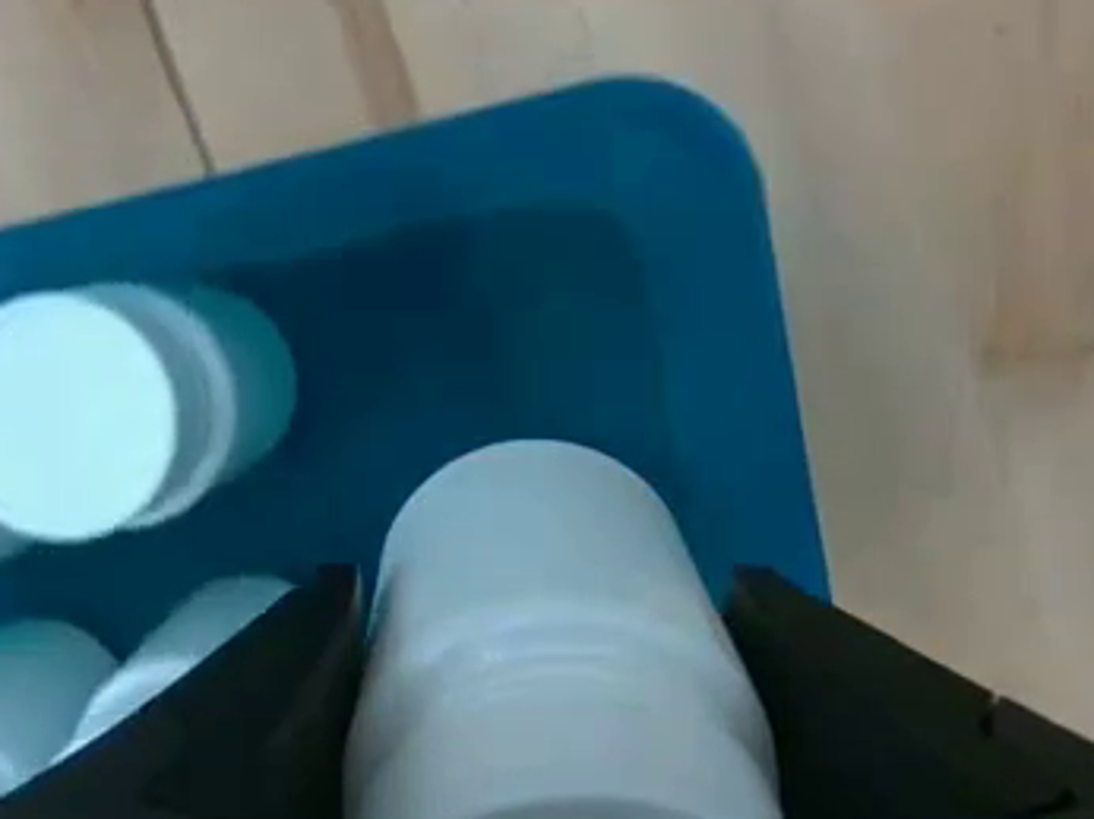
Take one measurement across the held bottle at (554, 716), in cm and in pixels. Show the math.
True size ≈ 3.3 cm
Edge pixels: (355, 716), (763, 716)
Size in pixels = 763 − 355 = 408 px
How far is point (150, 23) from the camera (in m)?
0.210
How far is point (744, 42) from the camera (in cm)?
20.8
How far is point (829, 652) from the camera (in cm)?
8.3
